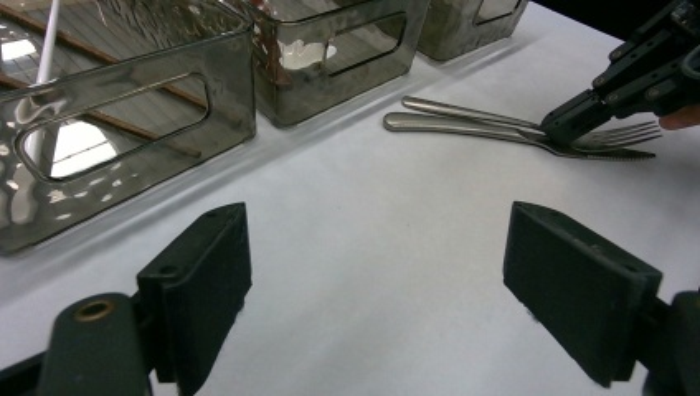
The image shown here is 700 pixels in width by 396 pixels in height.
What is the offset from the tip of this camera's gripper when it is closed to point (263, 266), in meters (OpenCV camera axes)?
(-0.054, 0.028, 0.070)

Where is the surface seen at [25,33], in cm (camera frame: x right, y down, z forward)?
(-25.4, -12.9, 27.9)

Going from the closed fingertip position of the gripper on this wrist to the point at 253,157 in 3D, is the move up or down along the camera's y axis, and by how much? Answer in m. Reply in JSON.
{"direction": "up", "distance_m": 0.034}

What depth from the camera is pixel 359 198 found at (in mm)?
223

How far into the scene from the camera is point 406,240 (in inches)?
8.18

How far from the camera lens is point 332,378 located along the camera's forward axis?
0.154 m

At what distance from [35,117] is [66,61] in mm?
168

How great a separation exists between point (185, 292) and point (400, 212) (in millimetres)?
169

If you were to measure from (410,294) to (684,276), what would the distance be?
0.179 meters

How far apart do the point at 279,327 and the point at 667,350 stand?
5.51 inches

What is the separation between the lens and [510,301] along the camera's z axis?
0.191 m

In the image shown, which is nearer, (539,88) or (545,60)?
(539,88)

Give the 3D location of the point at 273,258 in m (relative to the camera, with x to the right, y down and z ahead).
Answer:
(-0.040, 0.031, 0.188)

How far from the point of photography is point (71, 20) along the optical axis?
11.85 inches

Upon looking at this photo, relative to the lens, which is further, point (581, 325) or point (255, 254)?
point (255, 254)

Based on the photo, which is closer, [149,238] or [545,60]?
[149,238]

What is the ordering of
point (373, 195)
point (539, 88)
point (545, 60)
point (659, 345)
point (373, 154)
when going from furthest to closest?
point (545, 60), point (539, 88), point (373, 154), point (373, 195), point (659, 345)

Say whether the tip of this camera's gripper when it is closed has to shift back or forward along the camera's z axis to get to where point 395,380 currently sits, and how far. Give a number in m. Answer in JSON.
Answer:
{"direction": "forward", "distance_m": 0.044}

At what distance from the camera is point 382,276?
19.0cm

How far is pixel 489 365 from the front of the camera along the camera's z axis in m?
0.168

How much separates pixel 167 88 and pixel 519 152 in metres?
0.267

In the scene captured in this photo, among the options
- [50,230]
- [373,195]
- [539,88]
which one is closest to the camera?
[50,230]

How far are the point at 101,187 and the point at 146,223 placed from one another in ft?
0.090

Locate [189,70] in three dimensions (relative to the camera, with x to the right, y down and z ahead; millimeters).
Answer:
(-79, -63, 175)

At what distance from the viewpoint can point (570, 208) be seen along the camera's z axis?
0.801 feet

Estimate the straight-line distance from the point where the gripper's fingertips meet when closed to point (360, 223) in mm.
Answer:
98

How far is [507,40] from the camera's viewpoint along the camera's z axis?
0.407 m
